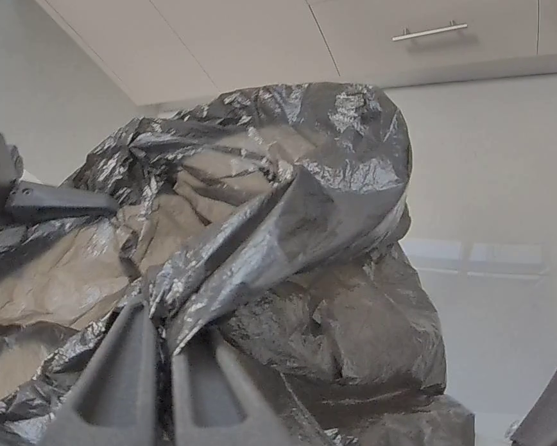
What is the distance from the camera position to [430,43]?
2.100ft

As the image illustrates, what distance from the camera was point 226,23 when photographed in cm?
69.6

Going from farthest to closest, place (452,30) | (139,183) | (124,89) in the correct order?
(124,89) → (452,30) → (139,183)

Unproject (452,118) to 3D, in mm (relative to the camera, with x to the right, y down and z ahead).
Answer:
(414, -212, 755)

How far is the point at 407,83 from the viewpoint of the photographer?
2.701 feet

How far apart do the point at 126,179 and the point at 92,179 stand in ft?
0.083

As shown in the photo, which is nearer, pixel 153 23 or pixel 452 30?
pixel 452 30

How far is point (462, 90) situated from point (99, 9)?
99.2 cm

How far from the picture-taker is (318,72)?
31.19 inches

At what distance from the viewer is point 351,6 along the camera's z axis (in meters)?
0.596

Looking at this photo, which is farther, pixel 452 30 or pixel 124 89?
pixel 124 89

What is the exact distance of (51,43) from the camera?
0.776m

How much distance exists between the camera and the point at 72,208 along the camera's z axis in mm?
182

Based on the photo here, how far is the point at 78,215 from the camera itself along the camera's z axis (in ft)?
0.612

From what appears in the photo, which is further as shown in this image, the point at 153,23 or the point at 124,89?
the point at 124,89

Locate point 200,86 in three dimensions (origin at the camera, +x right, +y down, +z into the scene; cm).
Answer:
(-22.5, -41.2, 94.4)

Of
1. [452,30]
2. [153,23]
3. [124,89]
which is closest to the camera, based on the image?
[452,30]

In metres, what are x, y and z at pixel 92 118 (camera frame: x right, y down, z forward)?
(-0.631, -0.341, 0.981)

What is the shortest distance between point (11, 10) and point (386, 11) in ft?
3.393

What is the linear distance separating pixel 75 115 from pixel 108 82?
189mm

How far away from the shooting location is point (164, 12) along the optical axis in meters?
0.691

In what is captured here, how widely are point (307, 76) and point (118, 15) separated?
553 millimetres

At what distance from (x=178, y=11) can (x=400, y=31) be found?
0.522 metres
